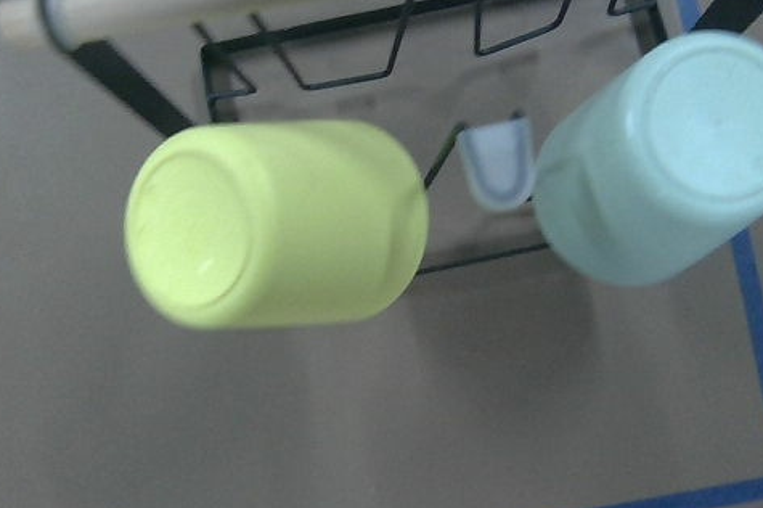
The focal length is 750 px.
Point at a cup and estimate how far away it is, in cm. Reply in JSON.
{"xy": [261, 224], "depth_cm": 20.9}
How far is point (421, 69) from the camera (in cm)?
38.4
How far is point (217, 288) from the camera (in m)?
0.214
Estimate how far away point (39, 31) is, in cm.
20.8
